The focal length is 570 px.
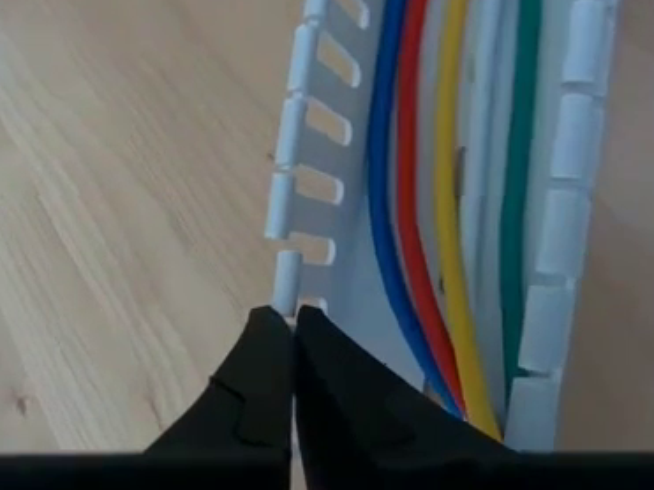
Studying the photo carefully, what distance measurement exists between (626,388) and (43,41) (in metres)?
0.20

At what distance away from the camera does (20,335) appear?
0.606ft

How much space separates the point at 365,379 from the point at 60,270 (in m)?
0.14

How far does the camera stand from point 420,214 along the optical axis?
13.0 centimetres

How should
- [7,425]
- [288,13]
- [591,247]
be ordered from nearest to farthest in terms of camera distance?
[591,247]
[288,13]
[7,425]

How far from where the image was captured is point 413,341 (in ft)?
0.41

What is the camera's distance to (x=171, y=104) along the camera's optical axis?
0.544 ft

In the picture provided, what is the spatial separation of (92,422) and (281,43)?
12.6 cm

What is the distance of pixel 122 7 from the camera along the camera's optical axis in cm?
17.6

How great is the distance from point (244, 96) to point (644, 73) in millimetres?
93

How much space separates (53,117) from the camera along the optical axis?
18.6 cm

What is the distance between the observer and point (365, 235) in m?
0.13

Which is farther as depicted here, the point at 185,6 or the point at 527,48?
the point at 185,6

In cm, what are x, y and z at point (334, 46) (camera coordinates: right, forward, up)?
(0.1, 13.2, 4.6)

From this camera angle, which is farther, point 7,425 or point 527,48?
point 7,425

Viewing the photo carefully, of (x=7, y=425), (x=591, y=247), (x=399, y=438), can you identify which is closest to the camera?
(x=399, y=438)

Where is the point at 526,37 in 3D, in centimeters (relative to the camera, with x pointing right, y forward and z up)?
(4.1, 12.5, 4.3)

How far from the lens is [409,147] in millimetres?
132

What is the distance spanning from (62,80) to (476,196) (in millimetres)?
143

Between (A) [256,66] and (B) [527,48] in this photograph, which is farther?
(A) [256,66]

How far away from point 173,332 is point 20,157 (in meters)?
0.09

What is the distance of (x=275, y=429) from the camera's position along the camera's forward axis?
0.06 m

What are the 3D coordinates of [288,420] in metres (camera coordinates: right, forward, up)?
(-0.005, 0.067, -0.020)
